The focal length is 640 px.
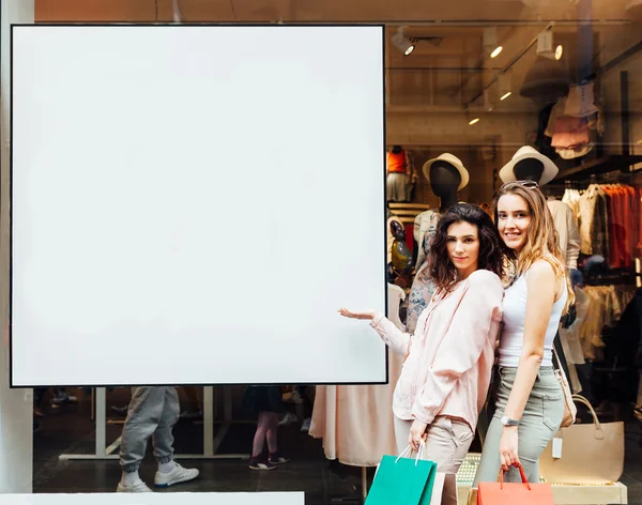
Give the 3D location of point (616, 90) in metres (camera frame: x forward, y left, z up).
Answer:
(3.74, -1.72, 0.94)

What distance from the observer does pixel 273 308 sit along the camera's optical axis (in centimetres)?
240

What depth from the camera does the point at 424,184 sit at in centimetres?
348

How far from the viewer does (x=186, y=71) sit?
2393mm

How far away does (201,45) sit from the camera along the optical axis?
2.39m

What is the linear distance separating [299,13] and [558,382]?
244 cm

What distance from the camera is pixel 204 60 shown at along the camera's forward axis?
94.0 inches

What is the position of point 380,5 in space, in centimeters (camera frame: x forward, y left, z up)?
(354, -33, 136)

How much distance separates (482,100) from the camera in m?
3.64

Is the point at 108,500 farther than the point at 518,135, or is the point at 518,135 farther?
the point at 518,135

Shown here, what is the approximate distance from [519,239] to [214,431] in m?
2.09

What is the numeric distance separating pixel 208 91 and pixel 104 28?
0.45m

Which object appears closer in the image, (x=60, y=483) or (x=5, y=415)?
(x=5, y=415)

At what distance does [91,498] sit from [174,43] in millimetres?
1730

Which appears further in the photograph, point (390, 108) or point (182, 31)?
point (390, 108)

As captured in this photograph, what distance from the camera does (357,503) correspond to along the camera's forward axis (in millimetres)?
3326

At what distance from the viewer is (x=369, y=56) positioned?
237 cm

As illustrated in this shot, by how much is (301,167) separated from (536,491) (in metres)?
1.33

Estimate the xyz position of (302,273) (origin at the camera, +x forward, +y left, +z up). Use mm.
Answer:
(2402, 70, -78)

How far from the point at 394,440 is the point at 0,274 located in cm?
201

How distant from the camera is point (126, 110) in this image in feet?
7.83
